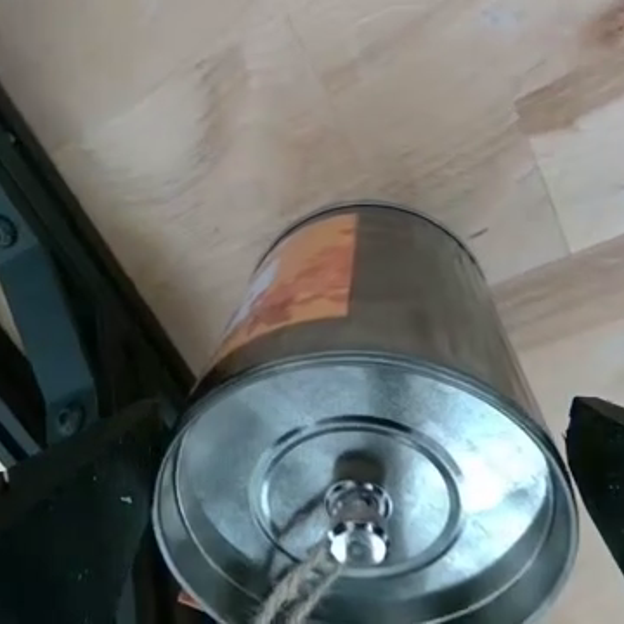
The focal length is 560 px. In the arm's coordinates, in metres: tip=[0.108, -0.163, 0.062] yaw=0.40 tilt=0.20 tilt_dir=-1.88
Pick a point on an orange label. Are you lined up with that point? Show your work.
Orange label: pixel (309, 274)
Going straight down, the gripper lands at: (357, 416)
Gap right in the picture ≈ -0.013 m
Gap up in the picture ≈ 0.018 m
Picture right, in the arm's axes = (cos(yaw), sin(yaw)) = (cos(0.40), sin(0.40)) = (0.921, 0.389)
Picture up, in the arm's axes = (-sin(yaw), cos(yaw)) = (-0.389, 0.921)
Move = gap right * picture right + gap up * picture up = -0.013 * (0.921, 0.389) + 0.018 * (-0.389, 0.921) = (-0.019, 0.012) m
Target = tip + move = (0.108, -0.163) + (-0.019, 0.012) = (0.089, -0.151) m
Distance to move = sqrt((-0.019)^2 + 0.012^2) = 0.022 m
Lined up (within 0.02 m)? 0.022 >= 0.02, so no
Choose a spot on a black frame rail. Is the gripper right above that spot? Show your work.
Black frame rail: pixel (7, 297)
Going straight down, the gripper lands at: (357, 416)
Gap right in the picture ≈ -0.097 m
Gap up in the picture ≈ 0.002 m
Picture right, in the arm's axes = (cos(yaw), sin(yaw)) = (cos(0.40), sin(0.40)) = (0.921, 0.389)
Picture up, in the arm's axes = (-sin(yaw), cos(yaw)) = (-0.389, 0.921)
Move = gap right * picture right + gap up * picture up = -0.097 * (0.921, 0.389) + 0.002 * (-0.389, 0.921) = (-0.090, -0.036) m
Target = tip + move = (0.108, -0.163) + (-0.090, -0.036) = (0.018, -0.199) m
Distance to move = sqrt((-0.090)^2 + (-0.036)^2) = 0.097 m
Lined up (within 0.02 m)? 0.097 >= 0.02, so no
